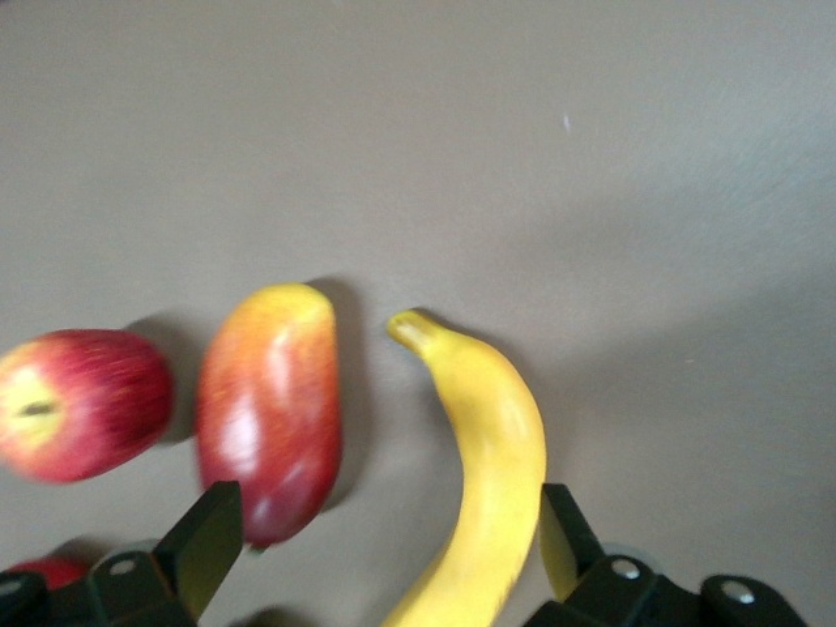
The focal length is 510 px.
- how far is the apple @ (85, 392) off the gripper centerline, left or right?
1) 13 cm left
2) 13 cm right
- 1
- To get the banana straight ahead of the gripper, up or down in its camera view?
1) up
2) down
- 2
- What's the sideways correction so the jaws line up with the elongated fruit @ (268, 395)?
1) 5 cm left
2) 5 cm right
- 1
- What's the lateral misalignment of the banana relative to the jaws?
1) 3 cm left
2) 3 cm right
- 2
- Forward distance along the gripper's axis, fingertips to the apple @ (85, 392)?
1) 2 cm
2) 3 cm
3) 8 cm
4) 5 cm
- 4
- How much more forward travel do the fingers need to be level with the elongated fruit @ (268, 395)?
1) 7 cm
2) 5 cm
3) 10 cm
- 2
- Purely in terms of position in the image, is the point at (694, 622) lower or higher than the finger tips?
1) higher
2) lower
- 2
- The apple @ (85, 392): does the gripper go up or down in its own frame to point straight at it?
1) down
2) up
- 2
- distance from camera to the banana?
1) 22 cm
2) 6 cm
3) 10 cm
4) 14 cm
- 1
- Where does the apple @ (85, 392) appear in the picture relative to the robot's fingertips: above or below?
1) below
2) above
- 2
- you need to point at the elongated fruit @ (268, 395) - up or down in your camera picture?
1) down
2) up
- 2
